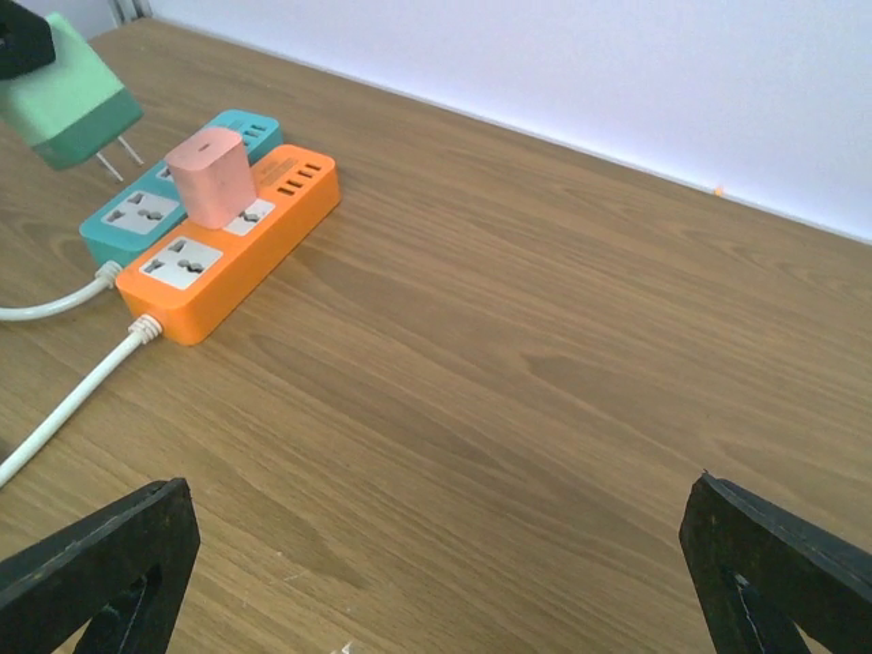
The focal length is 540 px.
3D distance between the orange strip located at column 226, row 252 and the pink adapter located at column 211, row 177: 42 millimeters
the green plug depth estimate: 204 millimeters
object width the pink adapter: 43 millimeters
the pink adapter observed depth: 293 millimeters
